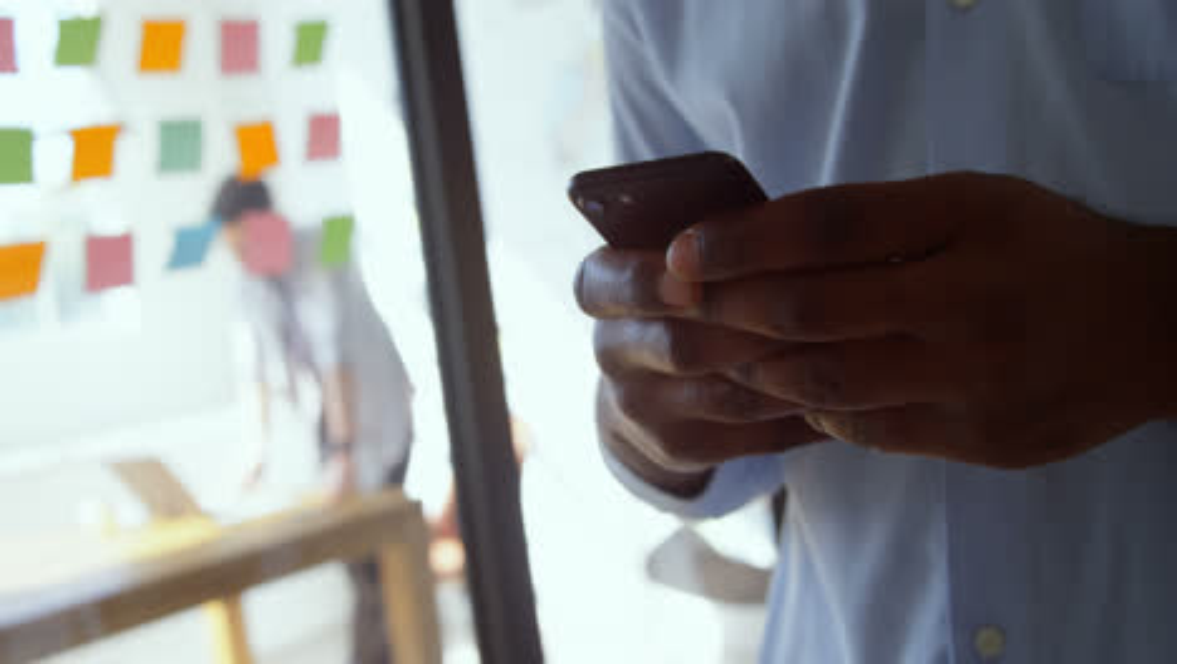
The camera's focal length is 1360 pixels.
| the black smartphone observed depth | 50 cm |
